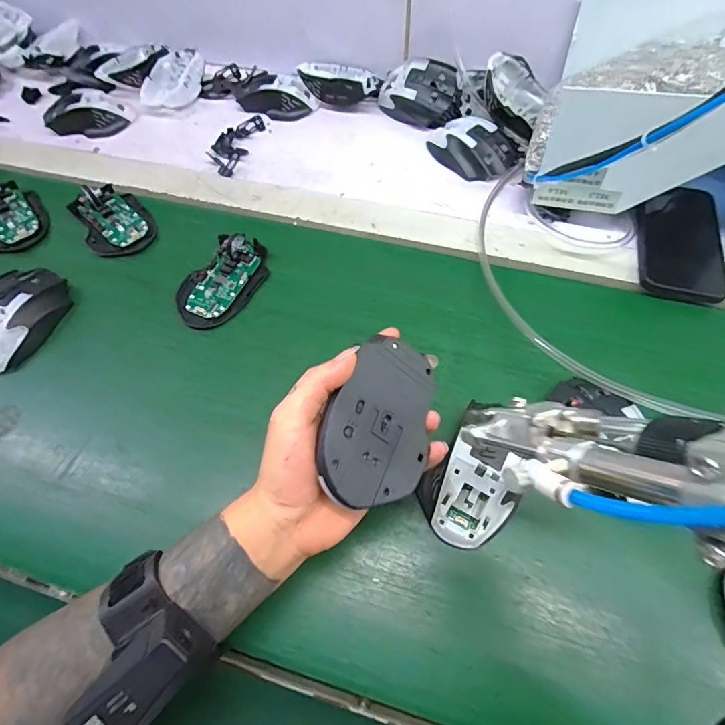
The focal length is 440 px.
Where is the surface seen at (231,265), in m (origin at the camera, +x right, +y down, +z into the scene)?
(-0.139, -0.103, 0.469)

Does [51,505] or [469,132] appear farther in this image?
[469,132]

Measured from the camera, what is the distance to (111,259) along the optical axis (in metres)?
0.492

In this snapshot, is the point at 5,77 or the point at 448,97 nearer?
the point at 448,97

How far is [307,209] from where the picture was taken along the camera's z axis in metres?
0.519

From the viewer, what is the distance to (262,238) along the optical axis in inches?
19.57

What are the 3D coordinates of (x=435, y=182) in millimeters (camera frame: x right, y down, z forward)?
(90, -221, 540)

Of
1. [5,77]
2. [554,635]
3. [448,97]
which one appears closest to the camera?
[554,635]

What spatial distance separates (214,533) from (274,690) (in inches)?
4.91

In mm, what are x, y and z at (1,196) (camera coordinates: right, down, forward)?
(-428, -197, 523)

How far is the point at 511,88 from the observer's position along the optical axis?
1.821 ft

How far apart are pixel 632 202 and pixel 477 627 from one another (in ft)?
1.378

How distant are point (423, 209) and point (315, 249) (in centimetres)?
13.8

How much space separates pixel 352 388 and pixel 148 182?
17.94 inches

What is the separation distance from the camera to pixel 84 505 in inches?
14.31

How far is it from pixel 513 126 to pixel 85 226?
0.537 metres

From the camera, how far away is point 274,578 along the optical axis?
269 mm

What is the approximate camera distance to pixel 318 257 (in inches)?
19.05

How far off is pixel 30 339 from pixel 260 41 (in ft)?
2.043

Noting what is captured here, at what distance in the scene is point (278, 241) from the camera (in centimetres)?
49.7

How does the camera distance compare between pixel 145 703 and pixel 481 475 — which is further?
pixel 481 475

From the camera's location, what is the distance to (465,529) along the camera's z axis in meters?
0.331

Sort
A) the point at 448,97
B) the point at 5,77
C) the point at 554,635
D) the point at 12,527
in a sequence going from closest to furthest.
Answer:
the point at 554,635
the point at 12,527
the point at 448,97
the point at 5,77
